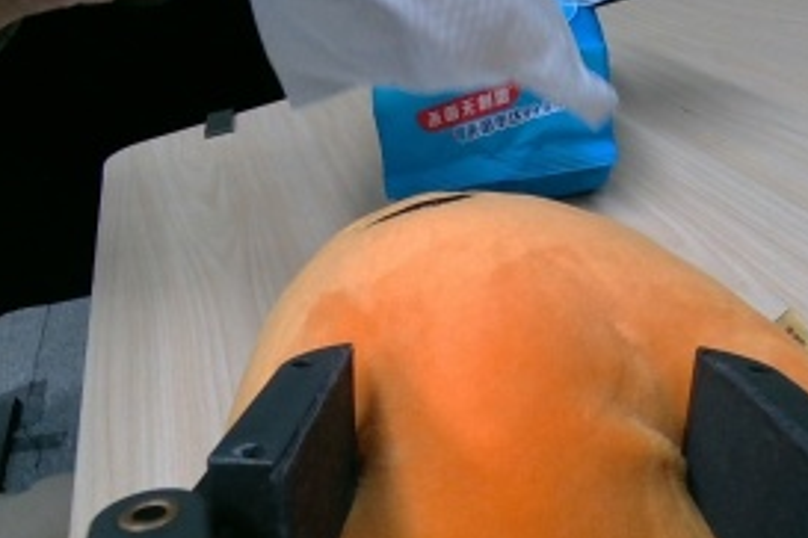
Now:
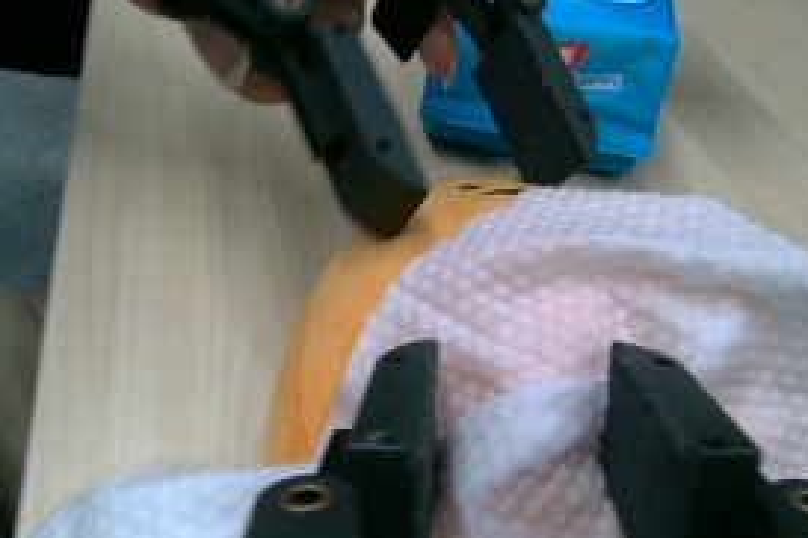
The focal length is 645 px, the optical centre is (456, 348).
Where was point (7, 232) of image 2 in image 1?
hidden
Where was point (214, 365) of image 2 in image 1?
hidden
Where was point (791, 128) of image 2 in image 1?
[769, 93]
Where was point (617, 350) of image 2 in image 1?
moved
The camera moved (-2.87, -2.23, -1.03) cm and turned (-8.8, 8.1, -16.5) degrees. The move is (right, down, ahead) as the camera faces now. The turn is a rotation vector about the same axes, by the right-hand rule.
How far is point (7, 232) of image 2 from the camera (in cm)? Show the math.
Same point in image 1: hidden, so can't triangulate
Depth by eye ≈ 111.0 cm
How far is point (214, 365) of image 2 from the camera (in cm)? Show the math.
Same point in image 1: hidden, so can't triangulate
Depth by eye ≈ 21.4 cm
